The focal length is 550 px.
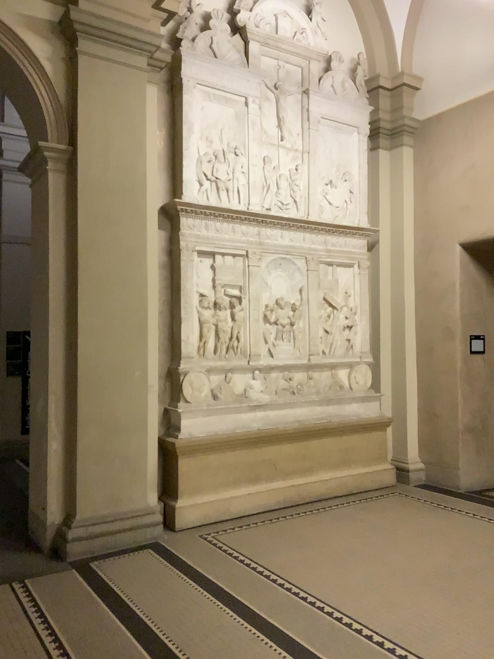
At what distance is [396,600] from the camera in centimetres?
341

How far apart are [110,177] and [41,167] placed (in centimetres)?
55

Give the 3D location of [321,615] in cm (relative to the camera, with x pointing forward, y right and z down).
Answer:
(322, 44, 172)

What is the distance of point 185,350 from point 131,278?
83cm

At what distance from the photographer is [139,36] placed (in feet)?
15.0

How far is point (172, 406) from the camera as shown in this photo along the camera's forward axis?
4.93 meters

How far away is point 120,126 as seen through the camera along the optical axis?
180 inches

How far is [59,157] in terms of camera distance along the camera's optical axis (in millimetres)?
4406

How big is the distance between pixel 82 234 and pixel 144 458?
6.25ft

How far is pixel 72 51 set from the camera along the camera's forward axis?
4391mm

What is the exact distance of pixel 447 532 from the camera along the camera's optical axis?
4.53 meters

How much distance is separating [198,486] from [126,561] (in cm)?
103

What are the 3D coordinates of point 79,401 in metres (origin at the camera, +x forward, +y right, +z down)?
(4.34, -1.31, 0.62)

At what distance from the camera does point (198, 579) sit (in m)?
3.69

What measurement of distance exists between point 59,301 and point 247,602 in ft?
8.64

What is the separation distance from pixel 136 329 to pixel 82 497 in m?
1.39

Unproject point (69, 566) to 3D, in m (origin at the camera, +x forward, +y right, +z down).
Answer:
(3.96, -1.27, 1.76)

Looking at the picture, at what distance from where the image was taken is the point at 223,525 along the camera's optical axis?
477 centimetres
